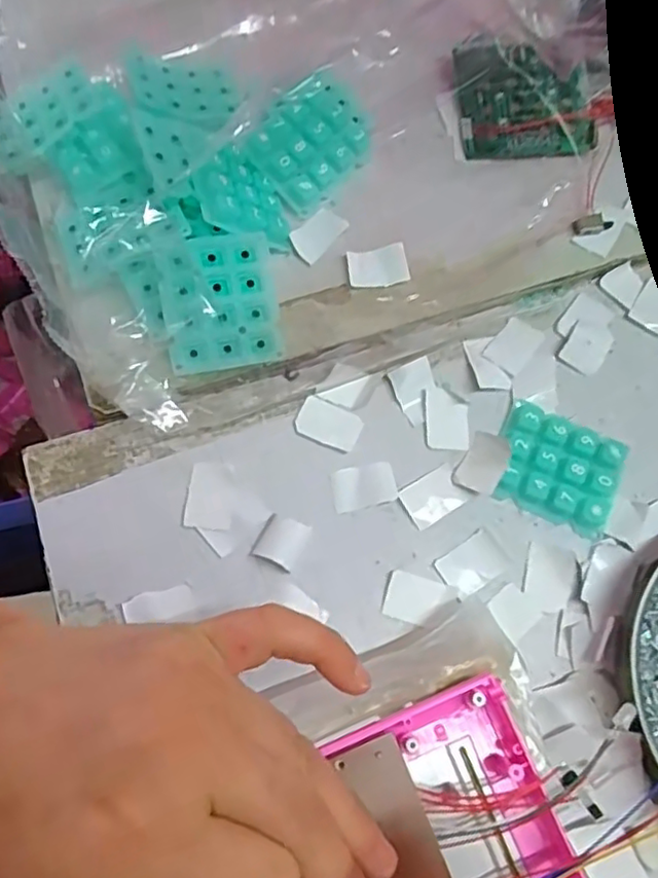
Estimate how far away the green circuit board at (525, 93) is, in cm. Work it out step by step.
Edge pixels: (455, 99), (586, 99)
True size: about 7.2 cm
Apparent size = 586 - 455 = 131 px
Focal length: about 640 px
Depth = focal length * true size / apparent size = 640 * 7.2 / 131 = 35.2 cm
